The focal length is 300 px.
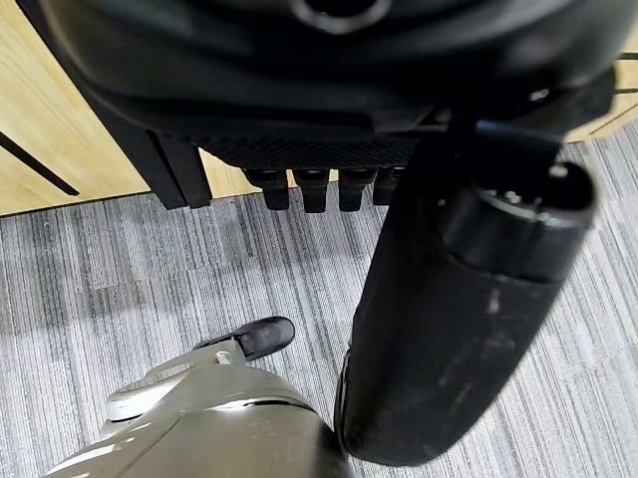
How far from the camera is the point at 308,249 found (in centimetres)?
65.3

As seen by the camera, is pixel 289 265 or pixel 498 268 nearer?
pixel 498 268

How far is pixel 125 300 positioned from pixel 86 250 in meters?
0.125

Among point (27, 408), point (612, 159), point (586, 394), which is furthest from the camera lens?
point (612, 159)

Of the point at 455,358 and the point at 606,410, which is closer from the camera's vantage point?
the point at 455,358

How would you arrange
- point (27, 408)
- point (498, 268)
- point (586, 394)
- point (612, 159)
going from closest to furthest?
point (498, 268) → point (27, 408) → point (586, 394) → point (612, 159)

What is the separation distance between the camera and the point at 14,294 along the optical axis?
549 mm

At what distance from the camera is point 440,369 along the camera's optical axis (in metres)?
0.063

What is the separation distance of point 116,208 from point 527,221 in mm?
735

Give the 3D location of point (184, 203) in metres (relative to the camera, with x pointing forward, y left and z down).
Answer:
(0.110, 0.055, -0.018)

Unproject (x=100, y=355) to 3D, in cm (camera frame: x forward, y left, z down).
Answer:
(55.9, 43.6, 19.0)

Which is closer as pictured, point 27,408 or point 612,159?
point 27,408

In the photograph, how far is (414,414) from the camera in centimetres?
6.7

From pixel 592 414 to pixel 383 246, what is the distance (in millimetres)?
962

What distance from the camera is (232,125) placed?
61 millimetres

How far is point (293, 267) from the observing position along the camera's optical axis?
2.094 feet

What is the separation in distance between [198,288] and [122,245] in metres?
0.172

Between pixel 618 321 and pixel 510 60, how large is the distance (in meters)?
1.065

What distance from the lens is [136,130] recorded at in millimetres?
70

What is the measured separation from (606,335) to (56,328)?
1233 mm

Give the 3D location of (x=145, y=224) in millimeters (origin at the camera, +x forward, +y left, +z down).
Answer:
(609, 384, -56)

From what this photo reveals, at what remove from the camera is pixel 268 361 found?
23.33 inches

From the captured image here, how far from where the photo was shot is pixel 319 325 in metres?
0.624
